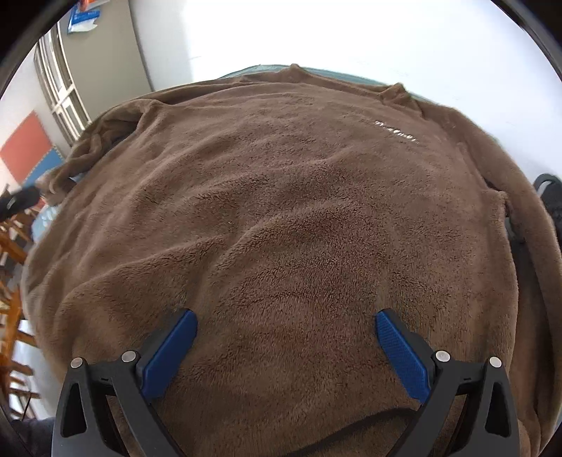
Input: Please estimate how far the surface at (190, 304) lies from the surface at (440, 235).
a) 190mm
b) 311mm
c) 116mm
d) 511mm
Output: a)
Input: Compute the depth of the surface at (193, 259) in camera coordinates.
a) 309mm
b) 203mm
c) 133mm
Output: c)
Input: Which one is closer up, the surface at (440, 235) or the surface at (190, 304)?
a) the surface at (440, 235)
b) the surface at (190, 304)
Output: b)
Input: What's the camera depth reading for the surface at (299, 382)?
a) 21mm
b) 45mm
c) 95mm
d) 10mm
Output: c)
Input: What depth does the camera see the surface at (367, 306) at?
a) 957mm
b) 236mm
c) 117mm
d) 475mm
Output: c)
Input: What depth would a depth sensor at the camera report for the surface at (222, 205)?
a) 72mm
b) 159mm
Output: b)
